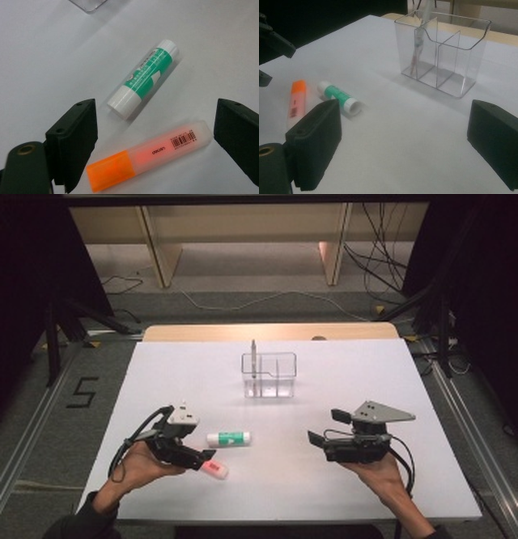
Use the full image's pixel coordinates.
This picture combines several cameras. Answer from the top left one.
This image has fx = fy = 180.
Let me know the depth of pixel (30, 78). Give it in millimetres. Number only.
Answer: 214
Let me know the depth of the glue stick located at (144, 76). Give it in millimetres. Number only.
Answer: 174
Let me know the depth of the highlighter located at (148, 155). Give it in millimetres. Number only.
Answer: 156
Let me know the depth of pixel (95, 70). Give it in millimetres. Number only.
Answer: 210
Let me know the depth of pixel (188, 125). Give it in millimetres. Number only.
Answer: 165
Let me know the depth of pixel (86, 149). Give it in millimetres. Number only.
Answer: 87
